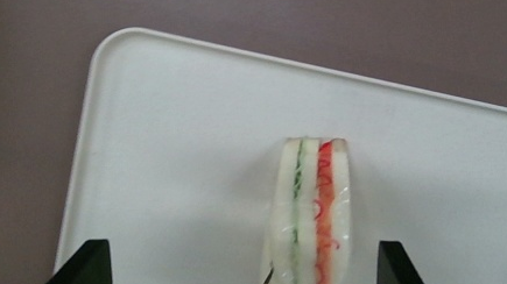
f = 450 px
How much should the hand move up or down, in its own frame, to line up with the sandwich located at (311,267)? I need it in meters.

Down by 0.073 m

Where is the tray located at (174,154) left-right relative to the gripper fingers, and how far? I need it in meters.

Left by 0.071 m

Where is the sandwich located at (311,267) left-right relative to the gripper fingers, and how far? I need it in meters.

Right by 0.032 m

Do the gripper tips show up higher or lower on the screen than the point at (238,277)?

Higher

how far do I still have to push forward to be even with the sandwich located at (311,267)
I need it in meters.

0.115 m

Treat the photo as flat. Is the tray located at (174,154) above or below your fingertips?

Above

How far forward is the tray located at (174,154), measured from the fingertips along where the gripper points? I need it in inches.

7.5 in

